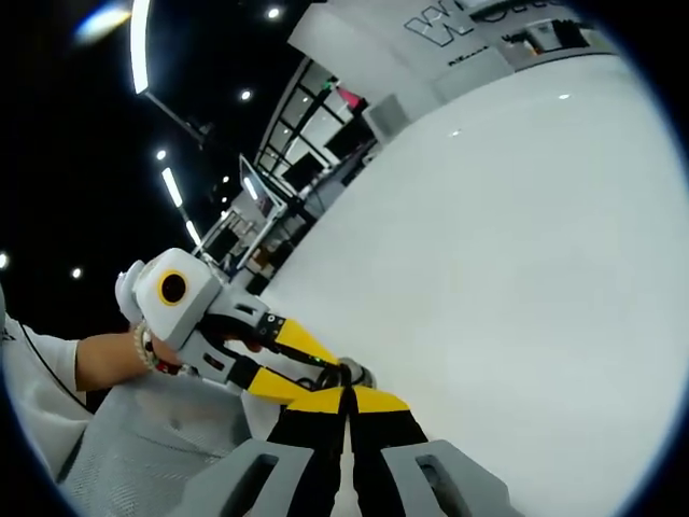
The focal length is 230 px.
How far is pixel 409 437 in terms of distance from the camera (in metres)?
0.058

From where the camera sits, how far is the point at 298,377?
0.668ft

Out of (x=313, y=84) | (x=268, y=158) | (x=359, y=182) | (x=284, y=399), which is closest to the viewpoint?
(x=284, y=399)

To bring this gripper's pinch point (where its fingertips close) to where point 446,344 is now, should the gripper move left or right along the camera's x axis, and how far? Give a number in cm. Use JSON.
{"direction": "right", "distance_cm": 5.4}

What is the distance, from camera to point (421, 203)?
10.54 inches

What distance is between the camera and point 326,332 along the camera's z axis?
0.226 m

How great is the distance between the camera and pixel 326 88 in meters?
2.430

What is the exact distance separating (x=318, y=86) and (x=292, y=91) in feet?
1.303

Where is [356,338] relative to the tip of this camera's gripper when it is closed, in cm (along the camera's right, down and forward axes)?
(0.4, -0.7, 5.9)

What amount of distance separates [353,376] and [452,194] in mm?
212

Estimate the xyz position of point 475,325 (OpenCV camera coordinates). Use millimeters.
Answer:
(72, 30, 113)

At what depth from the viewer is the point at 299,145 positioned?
3.539 metres

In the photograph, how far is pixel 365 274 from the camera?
9.85 inches

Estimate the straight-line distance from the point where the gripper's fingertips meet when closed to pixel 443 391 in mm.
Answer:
52

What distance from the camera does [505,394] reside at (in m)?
0.074

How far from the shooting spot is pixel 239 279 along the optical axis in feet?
11.595

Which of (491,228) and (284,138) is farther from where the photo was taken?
(284,138)

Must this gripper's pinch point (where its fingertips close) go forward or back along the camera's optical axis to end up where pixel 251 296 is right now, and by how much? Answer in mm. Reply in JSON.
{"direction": "forward", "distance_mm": 56}

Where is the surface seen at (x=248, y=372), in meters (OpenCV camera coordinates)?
(-0.067, 0.066, 0.133)

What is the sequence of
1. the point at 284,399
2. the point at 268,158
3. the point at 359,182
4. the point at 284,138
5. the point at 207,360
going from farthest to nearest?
1. the point at 268,158
2. the point at 284,138
3. the point at 359,182
4. the point at 207,360
5. the point at 284,399

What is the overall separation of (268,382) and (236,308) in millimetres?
76

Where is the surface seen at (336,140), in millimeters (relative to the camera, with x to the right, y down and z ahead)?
(-154, -1824, 2743)

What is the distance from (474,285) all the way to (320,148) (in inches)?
154.40

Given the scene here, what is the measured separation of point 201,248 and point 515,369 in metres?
5.695

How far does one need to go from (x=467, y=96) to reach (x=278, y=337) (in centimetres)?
97.5

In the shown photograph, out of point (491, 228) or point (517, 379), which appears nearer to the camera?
point (517, 379)
